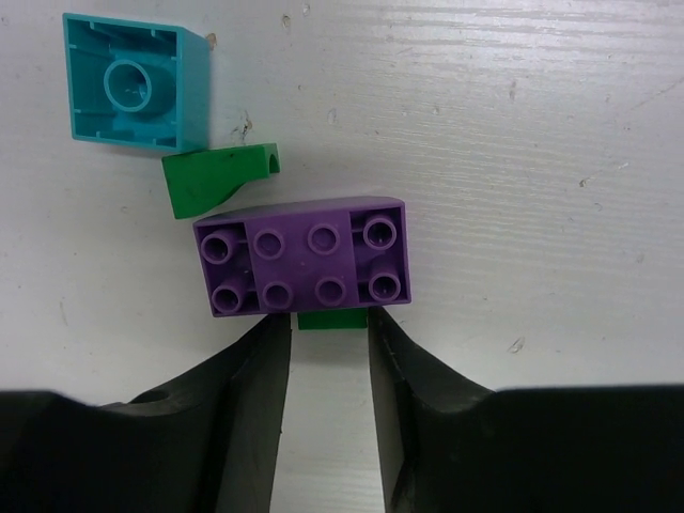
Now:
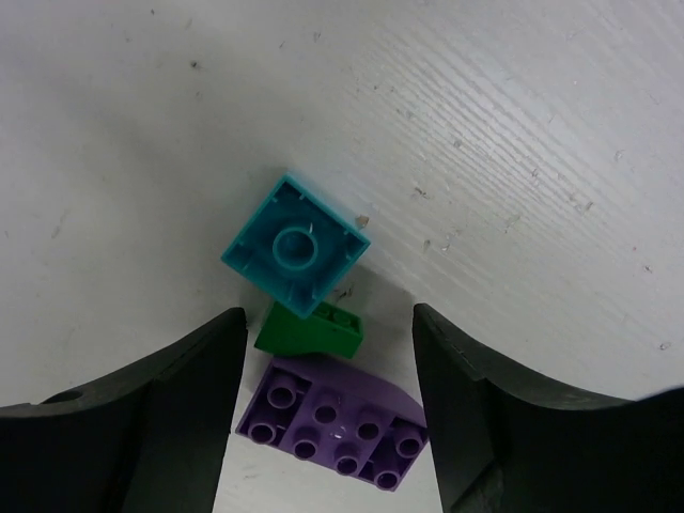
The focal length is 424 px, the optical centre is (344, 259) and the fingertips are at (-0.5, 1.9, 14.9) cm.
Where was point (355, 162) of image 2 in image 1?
out of view
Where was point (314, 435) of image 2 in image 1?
[279, 275]
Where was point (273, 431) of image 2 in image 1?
[233, 290]
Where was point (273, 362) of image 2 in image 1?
[197, 223]
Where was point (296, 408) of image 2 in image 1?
[248, 259]
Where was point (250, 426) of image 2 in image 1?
[212, 298]
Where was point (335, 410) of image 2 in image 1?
[276, 235]
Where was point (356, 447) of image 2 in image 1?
[327, 265]
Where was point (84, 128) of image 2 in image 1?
out of view
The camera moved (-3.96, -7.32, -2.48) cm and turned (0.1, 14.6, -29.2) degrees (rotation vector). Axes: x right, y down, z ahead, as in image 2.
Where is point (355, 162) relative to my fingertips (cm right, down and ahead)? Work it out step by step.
Same point in image 1: out of view, so can't triangulate
Depth by eye: about 13.7 cm
Right of the camera = (x - centre x) * depth / focal length = (355 - 344) * 13.7 / 424 = 0.4 cm
Down from the camera = (y - centre y) * depth / focal length = (162 - 259) * 13.7 / 424 = -3.1 cm
From the fingertips = (right, down, depth) - fingertips = (0.4, -3.1, 13.7) - (-0.5, 1.9, 14.9) = (0.9, -5.0, -1.2) cm
Between the fingers? no
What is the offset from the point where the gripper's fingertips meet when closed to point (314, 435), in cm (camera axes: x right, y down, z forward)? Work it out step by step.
Same point in image 1: (279, 275)
Lens distortion: small
Corrected for the turn = (279, 275) rotated by (-0.1, -14.6, 29.2) degrees = (166, 212)
Disparity in y = 212 - 435 = -223 px
Pixels from centre = 212 - 259 = -47 px
Depth = (focal length * move down - pixels from centre * move ahead) / disparity = (424 * (-7.32) - (-47) * (-2.48)) / (-223) = (-3103.68 - 116.56) / (-223) = -3220.24 / (-223) = 14.4 cm
Right of the camera = (x - centre x) * depth / focal length = (314 - 344) * 14.4 / 424 = -1.0 cm
Down from the camera = (y - centre y) * depth / focal length = (435 - 259) * 14.4 / 424 = 6.0 cm
From the fingertips = (right, down, depth) - fingertips = (-1.0, 6.0, 14.4) - (-0.5, 1.9, 14.9) = (-0.5, 4.1, -0.5) cm
Between the fingers? no
